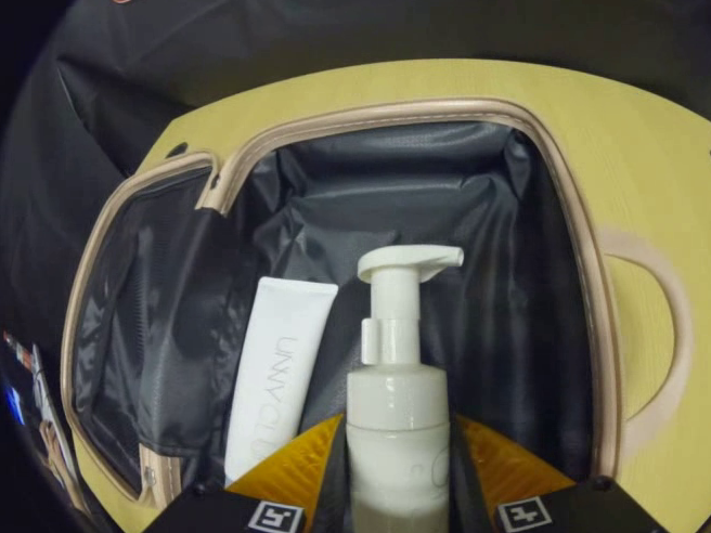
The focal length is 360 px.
**Question:** I want to know how far point (410, 272) is from the camera. (in cm)
**Answer:** 12.9 cm

**Question:** Which of point (322, 29) or point (272, 477) is the shorter distance from the camera?
**Answer:** point (272, 477)

**Question:** Work out how far point (698, 299) is from the camera's viewpoint. (in cm)
**Answer:** 19.2 cm

**Question:** Is point (631, 278) or point (451, 478) the nearer one?
**Answer:** point (451, 478)

**Question:** how far between point (233, 519) and point (451, 478)
(in cm)
**Answer:** 7.7 cm

